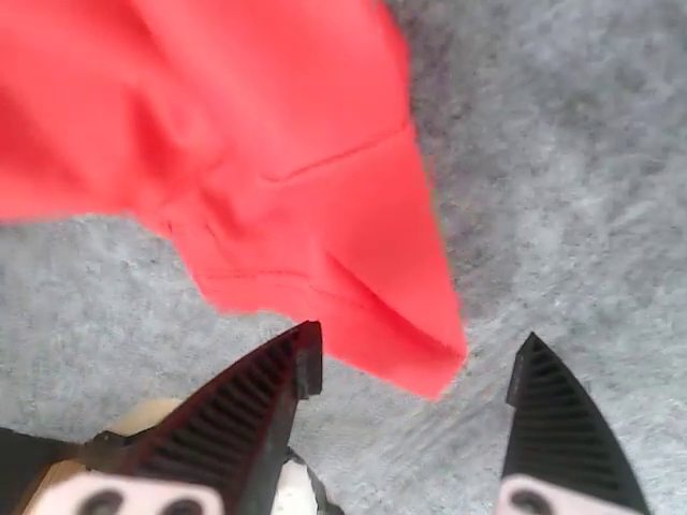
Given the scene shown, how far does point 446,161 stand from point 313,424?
15.4cm

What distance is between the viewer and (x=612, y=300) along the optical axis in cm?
17.1

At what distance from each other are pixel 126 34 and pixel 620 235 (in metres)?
0.159

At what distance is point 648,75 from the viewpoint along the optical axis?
124 mm

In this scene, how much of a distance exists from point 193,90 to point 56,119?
4.8cm

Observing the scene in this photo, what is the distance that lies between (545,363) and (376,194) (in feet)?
0.222

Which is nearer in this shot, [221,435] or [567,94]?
[221,435]

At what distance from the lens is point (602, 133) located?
0.135 metres

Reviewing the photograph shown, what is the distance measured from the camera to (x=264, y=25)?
0.124 metres

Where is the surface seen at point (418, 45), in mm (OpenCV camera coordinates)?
(17, -56, 127)

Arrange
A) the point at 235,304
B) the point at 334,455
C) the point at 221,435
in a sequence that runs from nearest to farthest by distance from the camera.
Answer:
the point at 221,435 → the point at 235,304 → the point at 334,455

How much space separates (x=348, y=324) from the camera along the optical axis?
18.1 centimetres

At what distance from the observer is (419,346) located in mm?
182

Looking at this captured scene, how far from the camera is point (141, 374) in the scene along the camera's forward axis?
23.3 centimetres

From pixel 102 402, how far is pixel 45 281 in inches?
3.08

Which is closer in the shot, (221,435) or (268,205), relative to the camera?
(221,435)

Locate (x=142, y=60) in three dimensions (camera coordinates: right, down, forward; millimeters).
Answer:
(-59, -56, 137)

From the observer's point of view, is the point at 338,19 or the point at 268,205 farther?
the point at 268,205

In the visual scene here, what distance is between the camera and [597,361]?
0.621 ft

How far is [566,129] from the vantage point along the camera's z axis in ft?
0.445

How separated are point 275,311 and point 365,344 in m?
0.039

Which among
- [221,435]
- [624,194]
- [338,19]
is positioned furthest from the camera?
[624,194]

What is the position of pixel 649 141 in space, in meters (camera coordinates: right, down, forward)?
(0.082, -0.032, 0.134)
